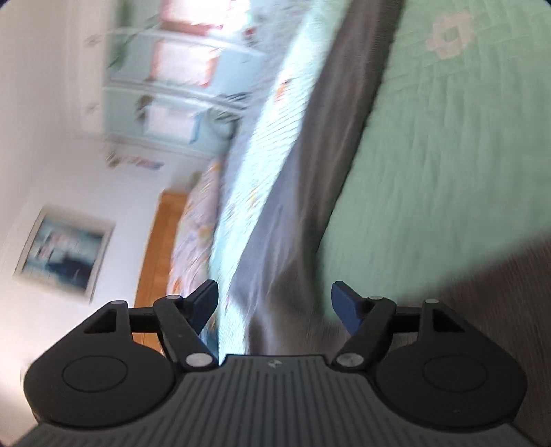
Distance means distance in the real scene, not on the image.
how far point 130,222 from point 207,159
about 1.25 metres
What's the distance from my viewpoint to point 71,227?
about 1.79 metres
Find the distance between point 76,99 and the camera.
about 1.99 metres
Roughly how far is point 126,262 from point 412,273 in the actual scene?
about 2.24 metres
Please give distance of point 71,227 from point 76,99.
about 1.54 metres
